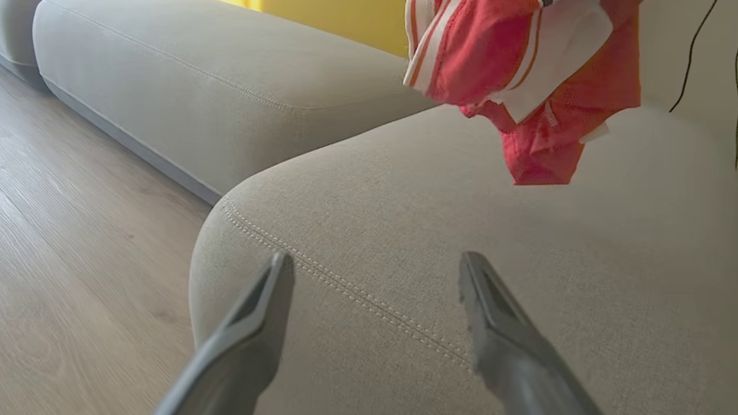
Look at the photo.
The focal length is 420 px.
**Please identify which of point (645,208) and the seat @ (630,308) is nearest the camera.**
It looks like the seat @ (630,308) is nearer.

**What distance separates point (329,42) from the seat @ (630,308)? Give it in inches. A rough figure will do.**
Best guess: 36 inches.

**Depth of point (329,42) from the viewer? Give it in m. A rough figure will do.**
Roughly 1.05 meters from the viewpoint.

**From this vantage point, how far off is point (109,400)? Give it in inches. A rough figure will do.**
It's about 23 inches away.

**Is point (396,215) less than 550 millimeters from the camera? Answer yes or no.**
yes

